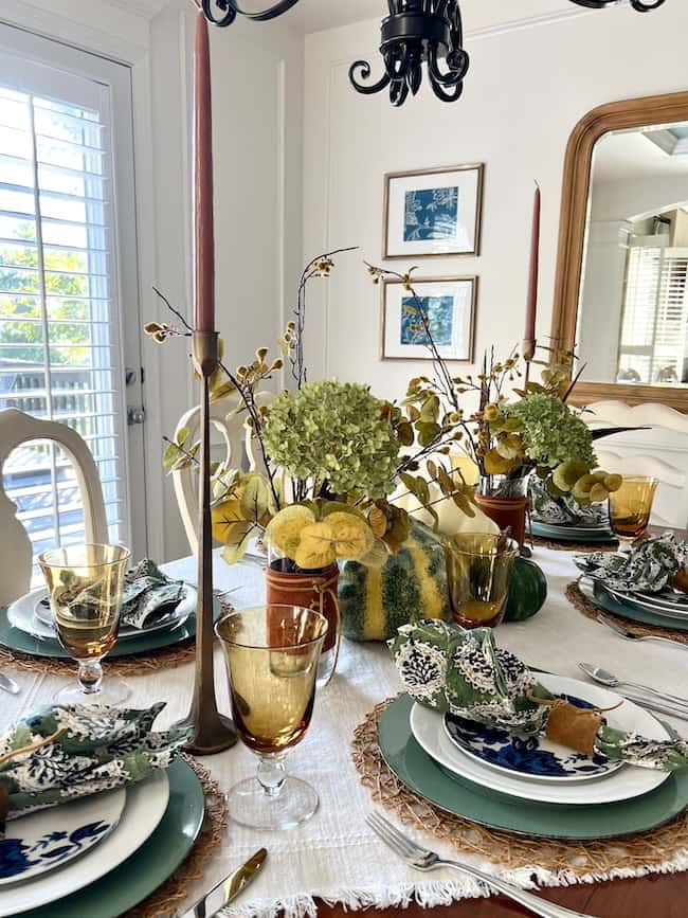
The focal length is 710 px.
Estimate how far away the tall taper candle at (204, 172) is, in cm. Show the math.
Endpoints: (204, 17), (204, 332)
Physical size ~ 28.5 cm
Apparent size = 332 - 17 = 315 px
Distance from the camera = focal length * physical size / apparent size = 710 * 28.5 / 315 = 64.2 cm
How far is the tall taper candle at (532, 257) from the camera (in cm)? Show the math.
Endpoints: (537, 185), (529, 344)
Physical size ~ 29.8 cm
Apparent size = sqrt((537 - 529)**2 + (344 - 185)**2) = 159 px
Distance from the camera = focal length * physical size / apparent size = 710 * 29.8 / 159 = 133.1 cm
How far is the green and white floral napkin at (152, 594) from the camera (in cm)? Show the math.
Endpoints: (144, 559), (144, 629)
Physical size ~ 9.6 cm
Apparent size = 629 - 559 = 70 px
Distance from the camera = focal length * physical size / apparent size = 710 * 9.6 / 70 = 97.4 cm
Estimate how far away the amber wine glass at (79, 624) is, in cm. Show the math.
Endpoints: (84, 544), (83, 702)
Physical size ~ 16.8 cm
Apparent size = sqrt((84 - 83)**2 + (702 - 544)**2) = 158 px
Distance from the camera = focal length * physical size / apparent size = 710 * 16.8 / 158 = 75.5 cm
